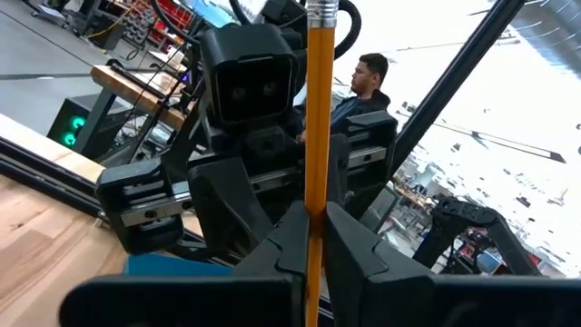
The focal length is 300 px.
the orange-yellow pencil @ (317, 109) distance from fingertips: 1.7 in
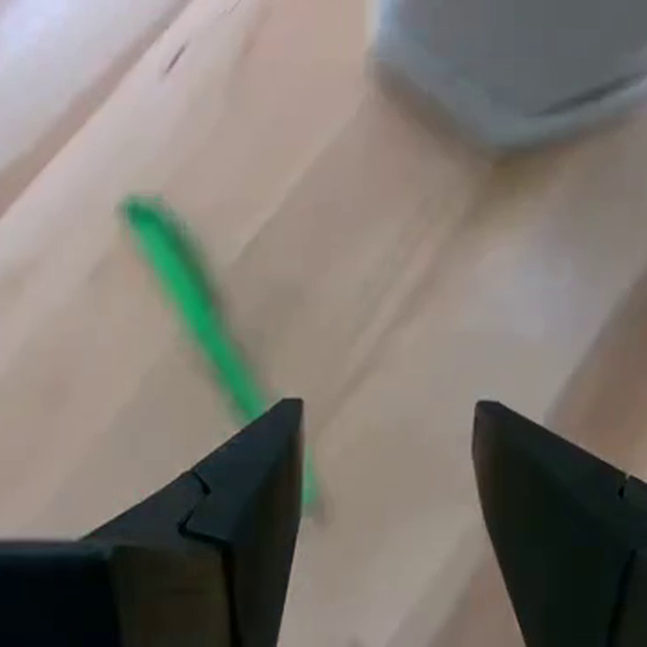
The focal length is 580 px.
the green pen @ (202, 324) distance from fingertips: 5.4 in
